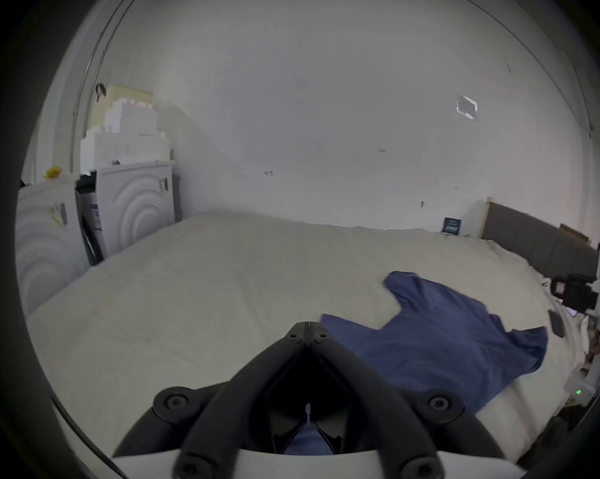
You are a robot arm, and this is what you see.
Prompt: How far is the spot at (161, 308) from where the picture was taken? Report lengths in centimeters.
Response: 33.5 centimeters

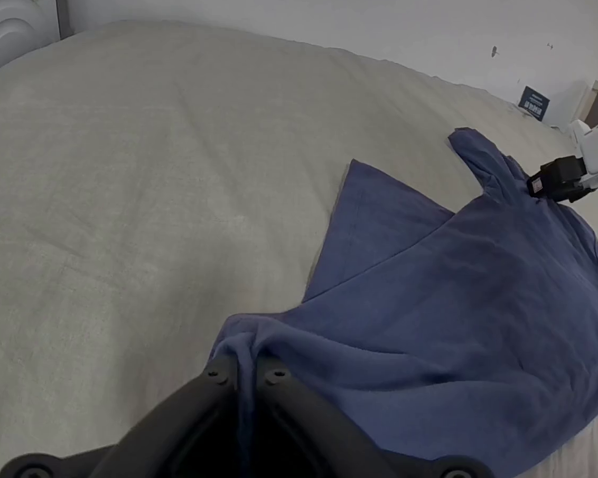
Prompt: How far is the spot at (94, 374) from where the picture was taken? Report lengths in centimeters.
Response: 12.3 centimeters

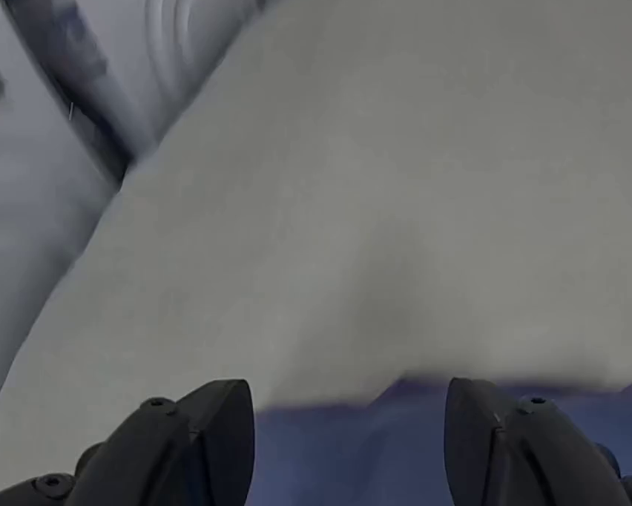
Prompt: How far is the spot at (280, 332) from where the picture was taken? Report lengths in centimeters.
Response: 30.2 centimeters

